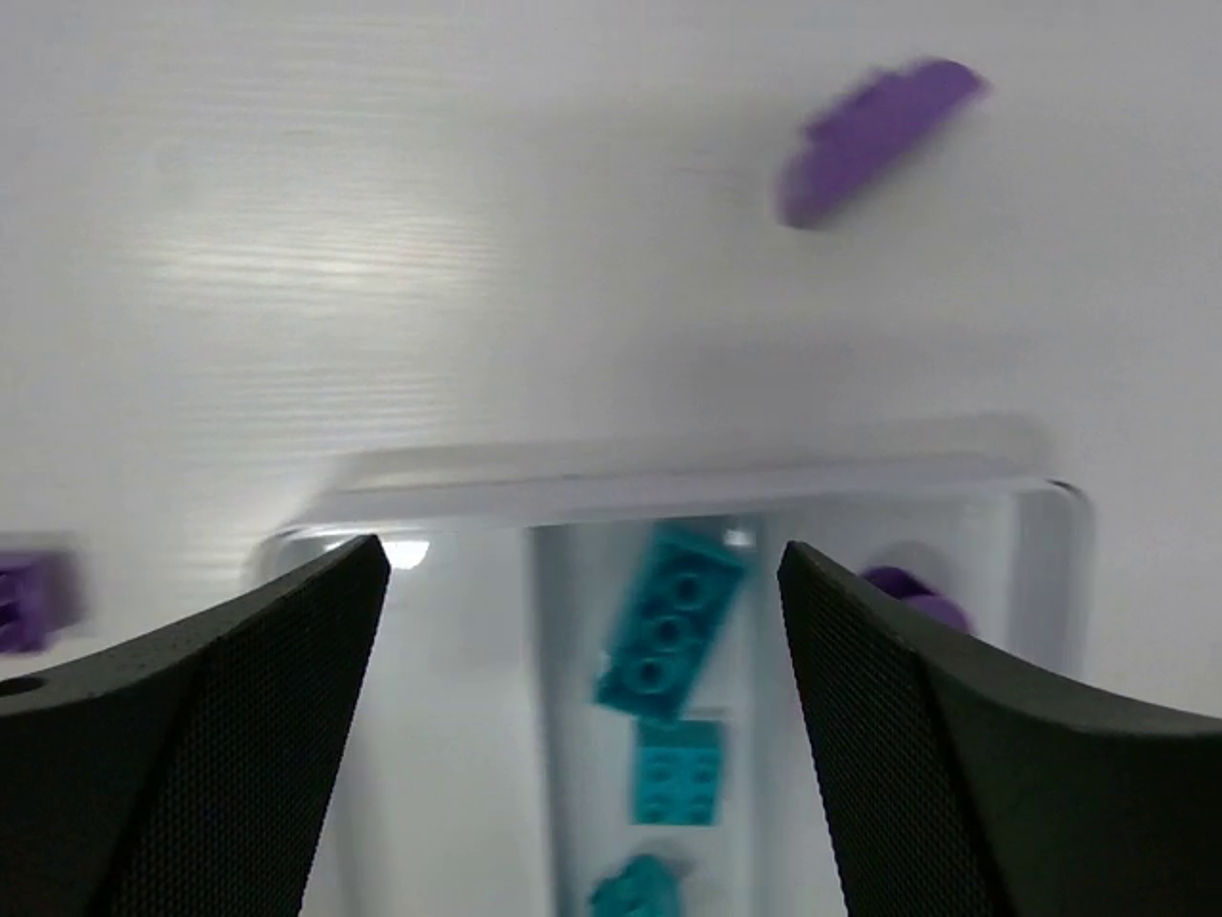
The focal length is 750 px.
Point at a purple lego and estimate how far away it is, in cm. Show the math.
Position in the image: (854, 142)
Opposite edges: (842, 99), (892, 162)
Apparent span = √((892 − 842)² + (162 − 99)²) = 80 px
True span ≈ 2.5 cm
Distance = focal length × true span ÷ apparent span = 750 × 2.5 ÷ 80 = 23.4 cm
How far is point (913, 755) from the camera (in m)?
0.08
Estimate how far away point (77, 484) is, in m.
0.25
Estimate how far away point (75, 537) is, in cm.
25.7
